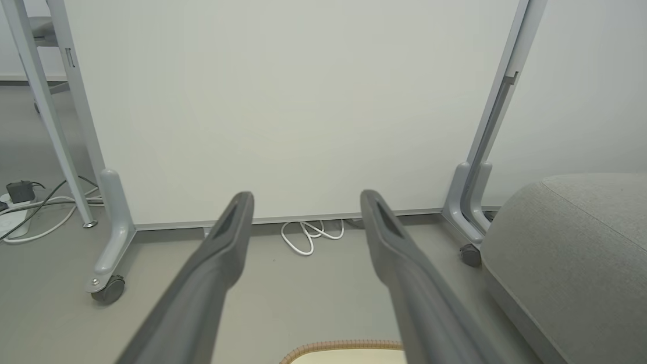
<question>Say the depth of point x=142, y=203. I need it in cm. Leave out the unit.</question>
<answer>72.0</answer>
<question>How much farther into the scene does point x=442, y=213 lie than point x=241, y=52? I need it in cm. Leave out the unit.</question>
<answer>34.5</answer>
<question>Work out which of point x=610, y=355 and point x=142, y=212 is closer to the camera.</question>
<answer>point x=610, y=355</answer>
